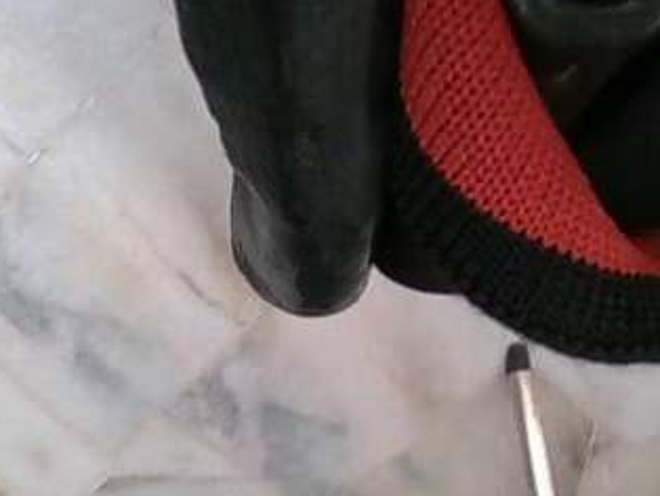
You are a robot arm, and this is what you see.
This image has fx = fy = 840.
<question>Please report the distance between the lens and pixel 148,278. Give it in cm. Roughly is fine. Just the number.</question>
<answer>89</answer>
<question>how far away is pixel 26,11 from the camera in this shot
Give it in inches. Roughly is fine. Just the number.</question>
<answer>30</answer>
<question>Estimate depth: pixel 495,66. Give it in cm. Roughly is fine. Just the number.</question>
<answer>6</answer>
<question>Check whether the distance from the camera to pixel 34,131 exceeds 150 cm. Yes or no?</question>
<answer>No</answer>
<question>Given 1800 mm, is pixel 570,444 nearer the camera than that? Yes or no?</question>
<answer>Yes</answer>
